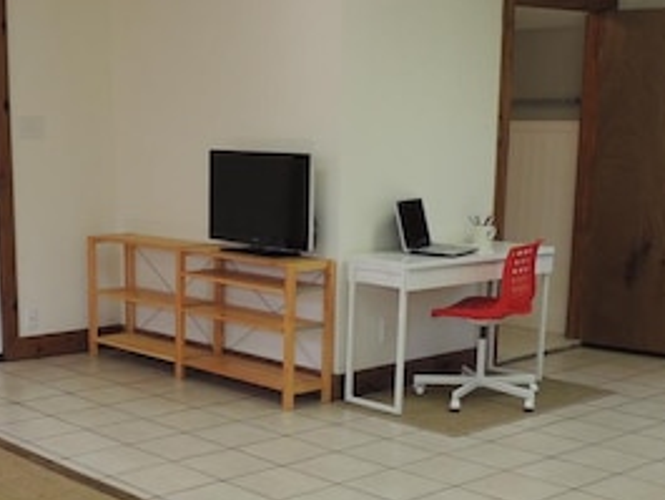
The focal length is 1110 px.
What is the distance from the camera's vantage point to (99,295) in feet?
21.8

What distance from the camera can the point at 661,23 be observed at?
6955mm

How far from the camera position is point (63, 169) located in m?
6.77

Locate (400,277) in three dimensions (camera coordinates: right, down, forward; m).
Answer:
(0.32, 0.14, 5.47)

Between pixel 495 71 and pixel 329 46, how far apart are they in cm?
123

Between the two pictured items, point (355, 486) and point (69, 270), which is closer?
point (355, 486)

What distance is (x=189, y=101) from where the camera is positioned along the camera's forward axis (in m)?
6.47

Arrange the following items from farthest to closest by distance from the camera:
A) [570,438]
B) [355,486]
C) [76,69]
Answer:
[76,69]
[570,438]
[355,486]

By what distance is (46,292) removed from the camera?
6731 millimetres

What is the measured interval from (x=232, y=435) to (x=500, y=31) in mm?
2826

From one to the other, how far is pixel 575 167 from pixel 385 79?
7.27 feet

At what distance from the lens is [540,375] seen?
6308mm

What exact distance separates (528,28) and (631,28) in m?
1.25

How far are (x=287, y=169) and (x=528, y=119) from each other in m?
2.94

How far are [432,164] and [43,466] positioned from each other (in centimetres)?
275

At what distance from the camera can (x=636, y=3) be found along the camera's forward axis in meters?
7.29

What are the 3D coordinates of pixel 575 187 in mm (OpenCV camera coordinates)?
(1562, -391, 7497)

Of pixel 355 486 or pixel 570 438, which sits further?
pixel 570 438

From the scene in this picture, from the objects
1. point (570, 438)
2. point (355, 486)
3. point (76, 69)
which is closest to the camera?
point (355, 486)

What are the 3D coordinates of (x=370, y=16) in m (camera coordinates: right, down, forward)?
(0.17, -1.15, 5.71)

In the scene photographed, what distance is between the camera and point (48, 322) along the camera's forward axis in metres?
6.77

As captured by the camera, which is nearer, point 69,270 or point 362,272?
point 362,272

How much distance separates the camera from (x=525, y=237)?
26.5ft
